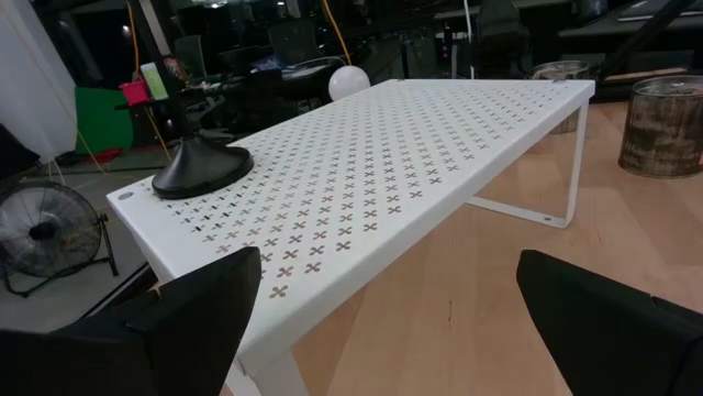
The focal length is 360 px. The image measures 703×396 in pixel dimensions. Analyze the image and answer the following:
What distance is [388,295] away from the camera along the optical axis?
0.32m

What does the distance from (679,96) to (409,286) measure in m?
0.35

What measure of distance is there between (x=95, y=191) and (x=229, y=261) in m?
2.58

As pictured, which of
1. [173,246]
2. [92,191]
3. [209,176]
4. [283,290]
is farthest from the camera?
[92,191]

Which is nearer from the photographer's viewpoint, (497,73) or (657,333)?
(657,333)

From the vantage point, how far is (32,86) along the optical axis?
1828 millimetres

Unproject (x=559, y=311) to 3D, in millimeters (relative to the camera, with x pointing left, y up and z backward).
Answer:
(-50, -27, -87)

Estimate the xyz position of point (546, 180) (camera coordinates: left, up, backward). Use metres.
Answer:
(-0.239, 0.026, -0.442)

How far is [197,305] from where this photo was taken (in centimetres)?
7.3

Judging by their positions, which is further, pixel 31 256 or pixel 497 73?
pixel 31 256

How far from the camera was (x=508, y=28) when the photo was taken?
0.60 m

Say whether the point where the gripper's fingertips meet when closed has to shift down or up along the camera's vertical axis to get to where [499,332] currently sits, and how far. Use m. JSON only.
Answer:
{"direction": "down", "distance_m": 0.078}

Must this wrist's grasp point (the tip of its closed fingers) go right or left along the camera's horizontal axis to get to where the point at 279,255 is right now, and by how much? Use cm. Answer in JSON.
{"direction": "left", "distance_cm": 4.2}

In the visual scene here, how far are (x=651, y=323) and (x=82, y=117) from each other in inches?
105.32

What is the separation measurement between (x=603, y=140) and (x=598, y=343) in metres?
0.55

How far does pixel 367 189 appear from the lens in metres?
0.19

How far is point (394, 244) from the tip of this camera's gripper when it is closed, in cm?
3.8

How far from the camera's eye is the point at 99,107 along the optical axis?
6.888ft

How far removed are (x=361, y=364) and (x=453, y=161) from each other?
0.16 meters

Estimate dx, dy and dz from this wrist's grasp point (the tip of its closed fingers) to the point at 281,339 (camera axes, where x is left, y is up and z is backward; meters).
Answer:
(0.034, -0.025, -0.006)

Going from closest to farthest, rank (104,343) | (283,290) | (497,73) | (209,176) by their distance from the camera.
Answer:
1. (104,343)
2. (283,290)
3. (209,176)
4. (497,73)

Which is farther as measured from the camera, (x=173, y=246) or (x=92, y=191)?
(x=92, y=191)

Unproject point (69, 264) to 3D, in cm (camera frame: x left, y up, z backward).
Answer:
(110.6, -24.2, -136.5)

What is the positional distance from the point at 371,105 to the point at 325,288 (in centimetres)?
25.6

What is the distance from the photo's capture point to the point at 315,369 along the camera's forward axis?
10.35 inches

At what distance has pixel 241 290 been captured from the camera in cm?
9.3

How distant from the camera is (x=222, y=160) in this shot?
9.35 inches
